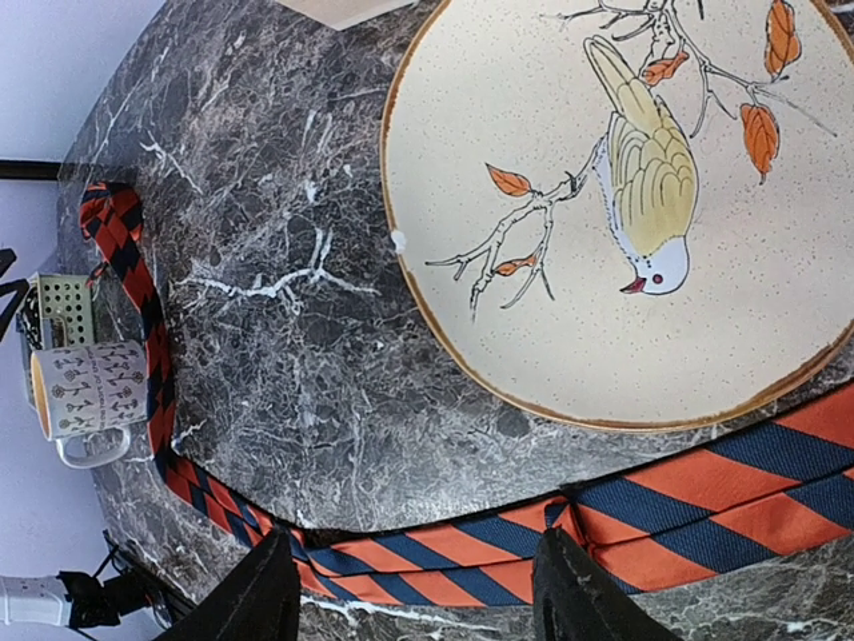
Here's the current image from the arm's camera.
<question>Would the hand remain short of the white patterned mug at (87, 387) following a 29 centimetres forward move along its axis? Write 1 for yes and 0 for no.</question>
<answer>0</answer>
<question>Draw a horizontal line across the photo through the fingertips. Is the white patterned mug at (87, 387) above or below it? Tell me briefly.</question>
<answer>The white patterned mug at (87, 387) appears above the fingertips in the photo.</answer>
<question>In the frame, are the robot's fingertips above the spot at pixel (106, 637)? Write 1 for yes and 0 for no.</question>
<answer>1.</answer>
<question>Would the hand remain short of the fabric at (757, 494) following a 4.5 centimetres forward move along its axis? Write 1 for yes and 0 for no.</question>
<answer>0</answer>
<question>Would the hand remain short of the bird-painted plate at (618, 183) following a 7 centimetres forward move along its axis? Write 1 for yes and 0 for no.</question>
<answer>1</answer>
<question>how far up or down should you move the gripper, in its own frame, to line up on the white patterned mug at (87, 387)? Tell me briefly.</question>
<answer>The gripper should go 11.6 centimetres down.</answer>
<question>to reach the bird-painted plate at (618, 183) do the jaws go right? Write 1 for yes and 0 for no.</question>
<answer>1</answer>
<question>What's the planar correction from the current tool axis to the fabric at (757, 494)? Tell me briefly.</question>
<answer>The gripper should go 13.2 centimetres right and 3.1 centimetres down.</answer>
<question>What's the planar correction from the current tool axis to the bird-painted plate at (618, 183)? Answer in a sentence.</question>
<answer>It's 7.4 centimetres right and 6.8 centimetres up in the gripper's frame.</answer>
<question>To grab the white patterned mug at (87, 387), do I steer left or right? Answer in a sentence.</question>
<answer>To center on the white patterned mug at (87, 387), the arm must translate left.</answer>
